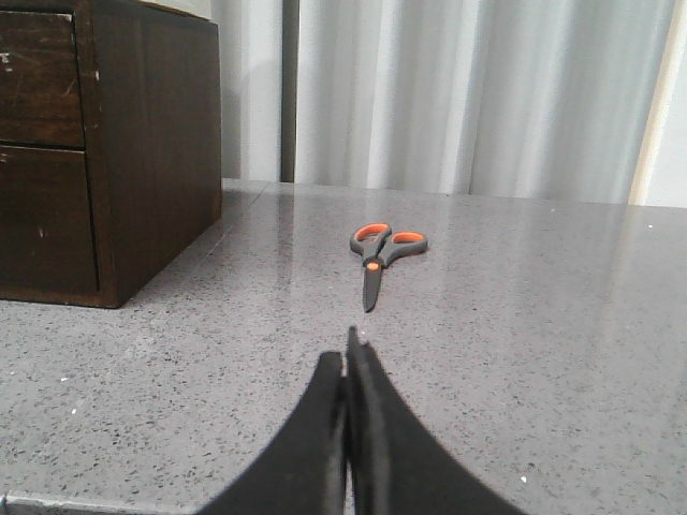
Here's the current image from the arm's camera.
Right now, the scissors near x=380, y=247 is 0.416 m from the gripper tips.
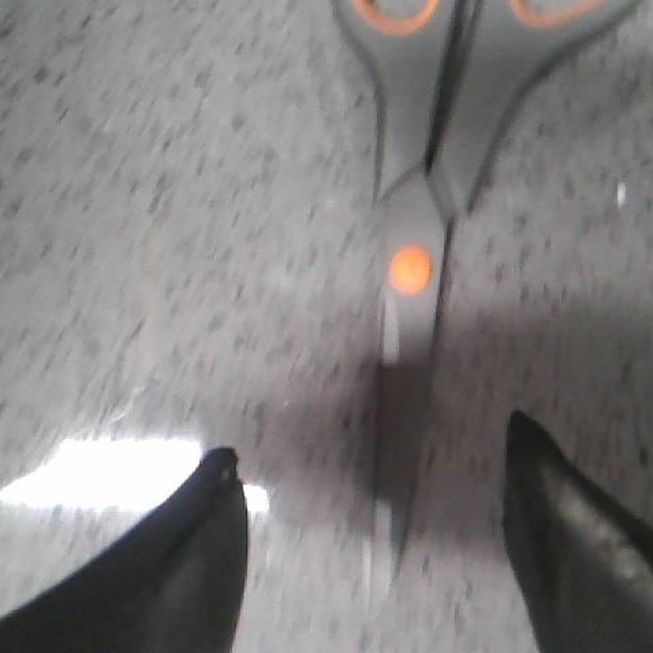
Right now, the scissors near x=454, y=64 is 0.103 m from the gripper tips.
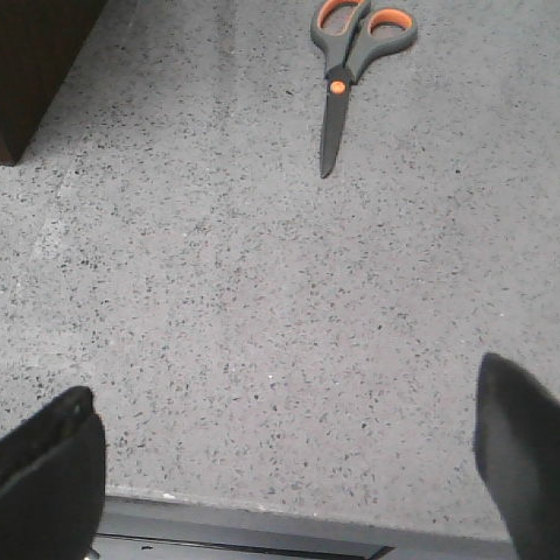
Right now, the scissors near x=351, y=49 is 0.370 m from the gripper tips.
